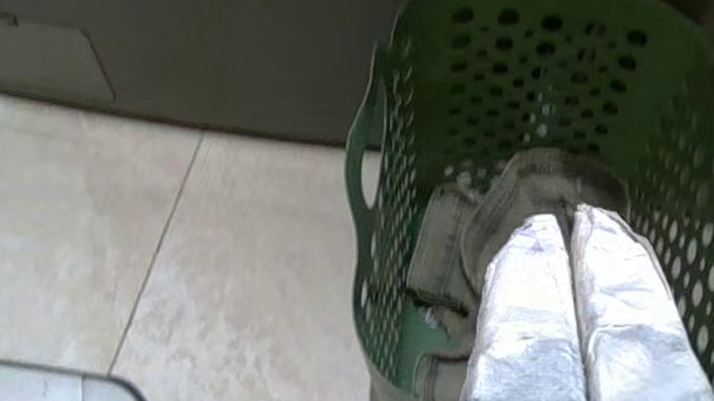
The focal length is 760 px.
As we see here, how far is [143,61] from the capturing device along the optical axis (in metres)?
0.886

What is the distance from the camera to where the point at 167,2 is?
2.641 feet

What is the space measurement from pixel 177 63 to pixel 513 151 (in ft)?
1.231

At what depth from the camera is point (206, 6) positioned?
31.53 inches

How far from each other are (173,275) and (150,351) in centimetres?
9.0

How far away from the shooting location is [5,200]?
935 millimetres

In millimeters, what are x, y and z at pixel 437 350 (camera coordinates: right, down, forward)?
(86, 160, 797)

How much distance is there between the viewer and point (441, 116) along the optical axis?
31.03 inches

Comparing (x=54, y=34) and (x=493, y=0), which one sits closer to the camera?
(x=493, y=0)

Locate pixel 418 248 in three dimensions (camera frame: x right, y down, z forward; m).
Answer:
(0.069, 0.052, 0.825)

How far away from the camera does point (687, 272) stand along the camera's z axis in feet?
1.974

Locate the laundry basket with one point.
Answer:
[384,192]

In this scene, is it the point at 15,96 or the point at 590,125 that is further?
the point at 15,96

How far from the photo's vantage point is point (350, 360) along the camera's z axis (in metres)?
0.819

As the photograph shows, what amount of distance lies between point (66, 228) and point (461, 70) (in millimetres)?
480

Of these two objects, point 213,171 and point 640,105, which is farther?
point 213,171

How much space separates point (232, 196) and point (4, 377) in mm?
418

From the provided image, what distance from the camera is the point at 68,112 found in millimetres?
1002
